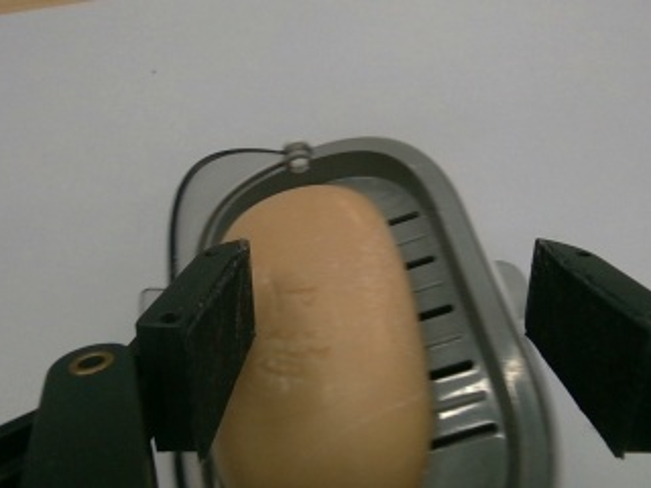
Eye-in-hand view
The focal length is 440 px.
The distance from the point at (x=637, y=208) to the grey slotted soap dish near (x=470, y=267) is 0.127 m.
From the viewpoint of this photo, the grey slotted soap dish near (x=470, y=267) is 0.119 m away.
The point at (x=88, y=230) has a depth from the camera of 0.191 m.
